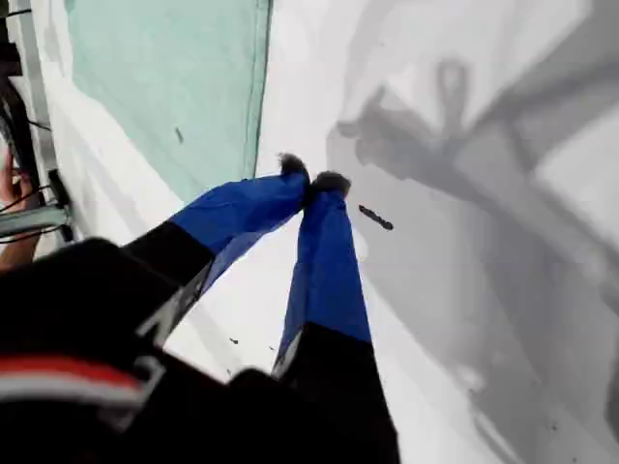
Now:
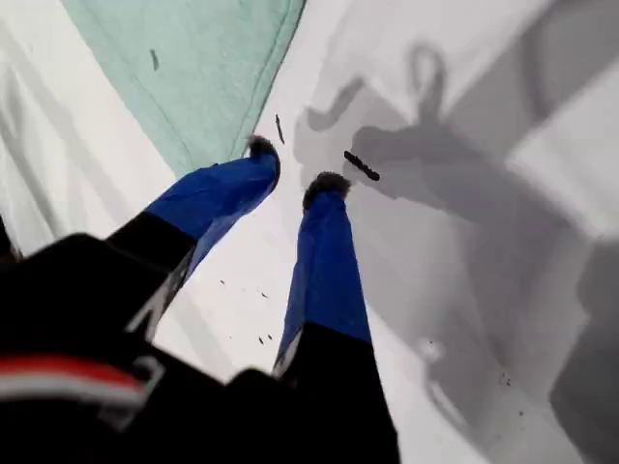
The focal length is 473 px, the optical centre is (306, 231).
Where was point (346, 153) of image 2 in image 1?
[361, 207]
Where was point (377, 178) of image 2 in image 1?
[391, 227]
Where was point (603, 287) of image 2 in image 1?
out of view
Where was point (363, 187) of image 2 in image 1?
[379, 238]
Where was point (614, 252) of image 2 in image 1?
out of view
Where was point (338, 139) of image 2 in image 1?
[352, 196]
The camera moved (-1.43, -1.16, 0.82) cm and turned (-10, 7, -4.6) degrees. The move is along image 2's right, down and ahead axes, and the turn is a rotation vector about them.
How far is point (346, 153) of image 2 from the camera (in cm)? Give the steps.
Match in image 1: (361, 207)
Lens distortion: small
Corrected for the turn = (361, 207) rotated by (10, -7, 4.6) degrees = (309, 125)
Shift in x = 309 - 346 = -37 px
Pixels from centre = 309 - 306 = 3 px
Depth = (focal length × move right - pixels from centre × move ahead) / shift = (473 × (-1.43) - 3 × 0.82) / (-37) = (-676.39 - 2.46) / (-37) = -678.85 / (-37) = 18.3 cm
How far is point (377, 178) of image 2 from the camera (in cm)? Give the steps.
Match in image 1: (391, 227)
Lens distortion: small
Corrected for the turn = (391, 227) rotated by (10, -7, 4.6) degrees = (336, 149)
Shift in x = 336 - 377 = -41 px
Pixels from centre = 336 - 306 = 30 px
Depth = (focal length × move right - pixels from centre × move ahead) / shift = (473 × (-1.43) - 30 × 0.82) / (-41) = (-676.39 - 24.6) / (-41) = -700.99 / (-41) = 17.1 cm
